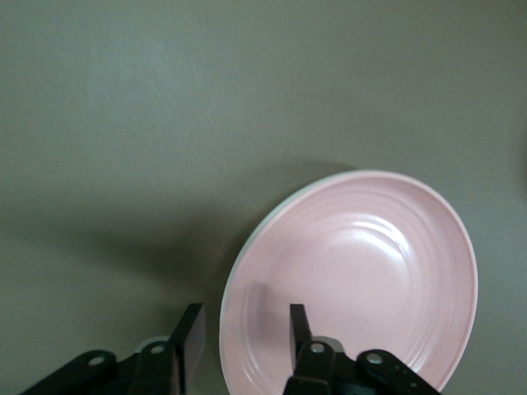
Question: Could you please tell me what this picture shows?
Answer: It shows a close view of a robot gripper's two black fingers, with a round, glossy pink plate on a plain grey-green surface.

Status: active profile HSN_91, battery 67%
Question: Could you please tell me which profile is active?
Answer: The active profile is HSN_91.

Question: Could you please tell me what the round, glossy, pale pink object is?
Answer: It appears to be a plate.

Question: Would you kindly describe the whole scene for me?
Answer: A shiny, pale pink plate rests on a smooth grey-green surface towards the lower right. Two black gripper fingers reach in from the bottom edge, one of them over the plate. Soft shadows fall across the surface to the left of the plate.

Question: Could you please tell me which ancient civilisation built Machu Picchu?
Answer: Machu Picchu was built by the Inca.

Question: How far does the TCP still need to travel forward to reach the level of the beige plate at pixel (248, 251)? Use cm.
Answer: 3.7 centimetres

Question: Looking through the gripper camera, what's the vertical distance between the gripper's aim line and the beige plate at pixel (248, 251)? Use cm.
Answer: Up: 2.8 centimetres

